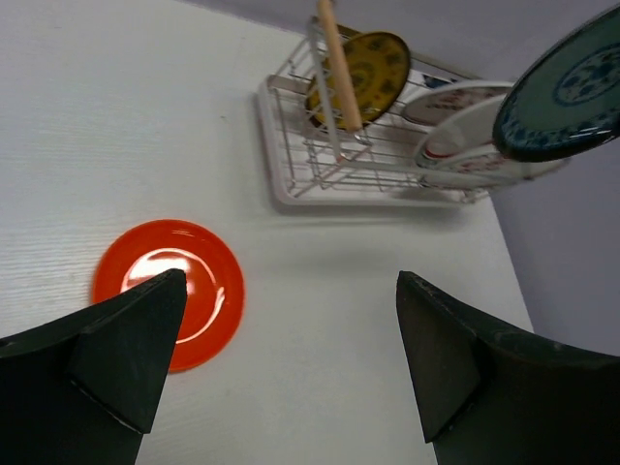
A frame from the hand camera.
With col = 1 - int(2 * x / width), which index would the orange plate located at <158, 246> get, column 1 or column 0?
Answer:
column 1
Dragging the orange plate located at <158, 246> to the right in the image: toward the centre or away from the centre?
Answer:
toward the centre
